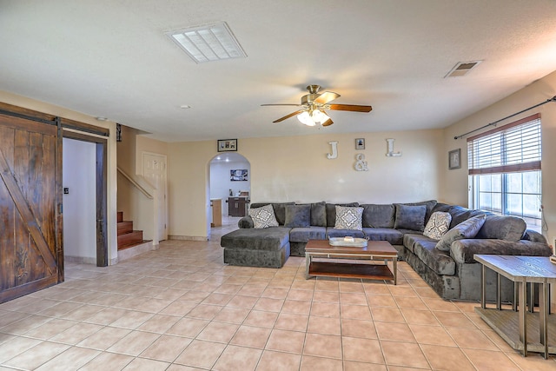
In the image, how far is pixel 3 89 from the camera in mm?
2912

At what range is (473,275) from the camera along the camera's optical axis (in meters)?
2.78

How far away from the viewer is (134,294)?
3.07 metres

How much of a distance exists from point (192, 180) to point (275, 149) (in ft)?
7.24

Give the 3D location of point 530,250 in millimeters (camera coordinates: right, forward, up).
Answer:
(2565, 2576, -662)

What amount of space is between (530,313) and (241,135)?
5.05 meters

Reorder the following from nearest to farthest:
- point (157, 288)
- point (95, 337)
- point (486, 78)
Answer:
1. point (95, 337)
2. point (486, 78)
3. point (157, 288)

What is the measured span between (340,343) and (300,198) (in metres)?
3.78

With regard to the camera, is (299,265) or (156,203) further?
(156,203)

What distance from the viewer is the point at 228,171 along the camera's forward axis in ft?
37.4

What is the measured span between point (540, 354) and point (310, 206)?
3.68 meters

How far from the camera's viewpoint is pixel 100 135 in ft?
13.7

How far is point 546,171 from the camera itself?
2.72 m

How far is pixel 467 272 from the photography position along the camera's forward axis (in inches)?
110

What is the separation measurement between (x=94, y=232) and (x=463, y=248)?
5.39 meters

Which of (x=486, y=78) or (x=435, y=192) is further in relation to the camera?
(x=435, y=192)

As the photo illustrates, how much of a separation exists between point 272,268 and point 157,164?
3864mm

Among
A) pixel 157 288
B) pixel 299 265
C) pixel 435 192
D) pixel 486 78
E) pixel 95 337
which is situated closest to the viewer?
pixel 95 337

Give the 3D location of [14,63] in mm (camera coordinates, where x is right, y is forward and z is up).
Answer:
(-2369, 2277, 1093)

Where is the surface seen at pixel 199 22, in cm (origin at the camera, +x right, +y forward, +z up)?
(-53, 171, 110)

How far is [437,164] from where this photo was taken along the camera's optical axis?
17.0 ft

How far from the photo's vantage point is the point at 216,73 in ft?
8.21

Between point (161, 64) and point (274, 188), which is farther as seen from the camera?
point (274, 188)
